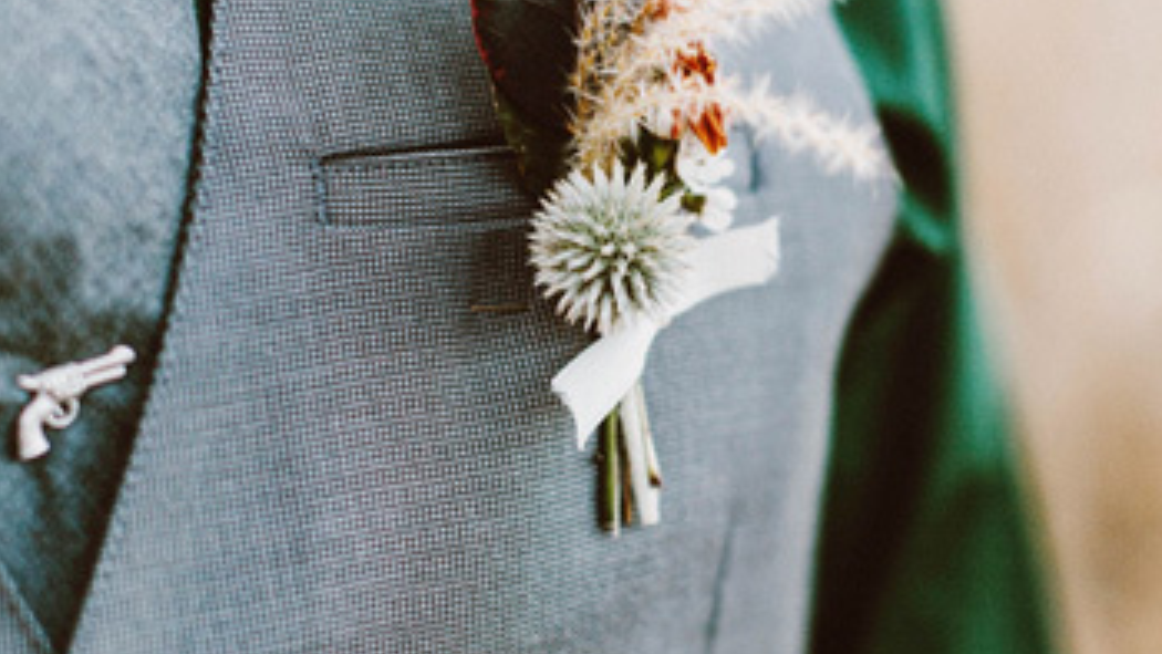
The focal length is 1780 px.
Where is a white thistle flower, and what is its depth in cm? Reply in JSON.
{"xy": [609, 247], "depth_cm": 28.4}
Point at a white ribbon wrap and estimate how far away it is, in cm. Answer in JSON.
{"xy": [639, 333], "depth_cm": 28.9}
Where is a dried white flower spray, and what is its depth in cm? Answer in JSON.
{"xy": [645, 68], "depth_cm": 28.0}
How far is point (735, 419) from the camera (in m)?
0.330
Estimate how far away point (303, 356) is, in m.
0.285
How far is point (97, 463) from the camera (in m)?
0.277
